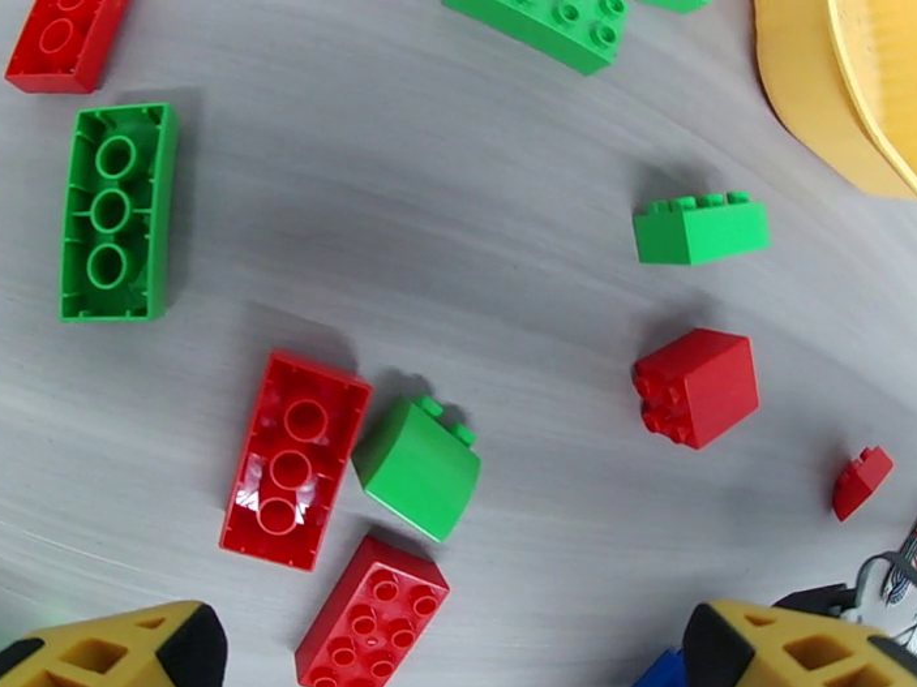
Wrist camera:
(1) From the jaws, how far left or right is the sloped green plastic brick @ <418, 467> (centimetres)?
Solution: 0.8 left
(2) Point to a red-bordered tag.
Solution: not in this picture
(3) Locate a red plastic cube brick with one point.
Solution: <694, 386>
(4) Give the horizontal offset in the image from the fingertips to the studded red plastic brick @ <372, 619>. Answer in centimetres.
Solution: 2.4 left
